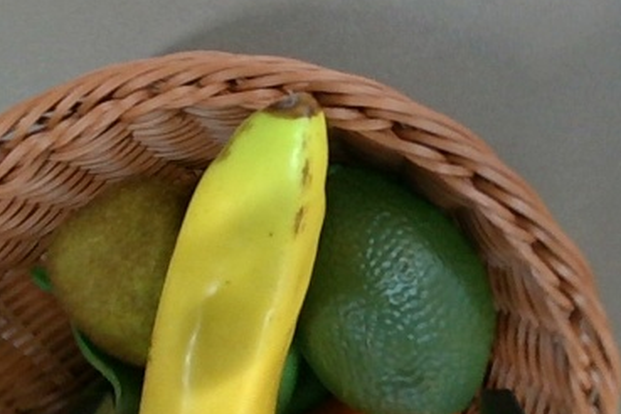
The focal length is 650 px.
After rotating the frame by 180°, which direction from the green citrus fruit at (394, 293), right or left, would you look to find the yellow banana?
Right.
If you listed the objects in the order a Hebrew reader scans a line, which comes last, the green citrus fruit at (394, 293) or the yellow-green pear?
The yellow-green pear.
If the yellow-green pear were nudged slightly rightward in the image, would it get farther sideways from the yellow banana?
No.
